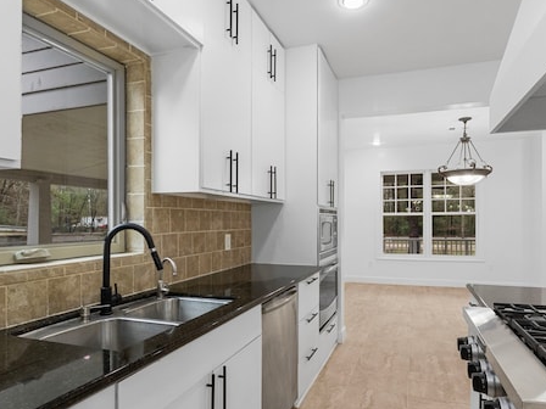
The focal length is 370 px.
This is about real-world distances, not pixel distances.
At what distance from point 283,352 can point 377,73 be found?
9.05 ft

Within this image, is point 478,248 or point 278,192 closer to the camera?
point 278,192

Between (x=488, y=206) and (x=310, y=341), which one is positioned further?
(x=488, y=206)

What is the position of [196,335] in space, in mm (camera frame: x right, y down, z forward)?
(-246, 430, 1214)

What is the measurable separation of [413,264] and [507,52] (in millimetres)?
5977

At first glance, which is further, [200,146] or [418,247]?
[418,247]

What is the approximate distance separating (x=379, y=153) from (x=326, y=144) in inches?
174

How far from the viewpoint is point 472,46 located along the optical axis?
2984 mm

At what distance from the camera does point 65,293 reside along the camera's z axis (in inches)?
59.2

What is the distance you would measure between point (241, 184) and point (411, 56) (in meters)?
2.01

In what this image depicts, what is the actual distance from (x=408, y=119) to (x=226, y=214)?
3.59 metres

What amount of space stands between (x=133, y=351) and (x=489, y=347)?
1009 millimetres

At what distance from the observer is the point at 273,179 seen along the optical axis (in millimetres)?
2771

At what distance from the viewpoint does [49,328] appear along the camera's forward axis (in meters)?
1.34

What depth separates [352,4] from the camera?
8.11ft

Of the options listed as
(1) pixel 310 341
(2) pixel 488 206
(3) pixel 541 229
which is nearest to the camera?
(1) pixel 310 341

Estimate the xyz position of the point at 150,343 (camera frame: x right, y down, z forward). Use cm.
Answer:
(-35, 40, 108)

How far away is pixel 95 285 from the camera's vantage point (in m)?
1.64

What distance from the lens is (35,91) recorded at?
1.67m

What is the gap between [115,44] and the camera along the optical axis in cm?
184

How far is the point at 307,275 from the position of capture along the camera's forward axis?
2.44m

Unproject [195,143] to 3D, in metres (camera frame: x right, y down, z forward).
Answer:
(-0.38, -0.30, 1.91)

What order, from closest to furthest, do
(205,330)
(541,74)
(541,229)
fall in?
(541,74) → (205,330) → (541,229)
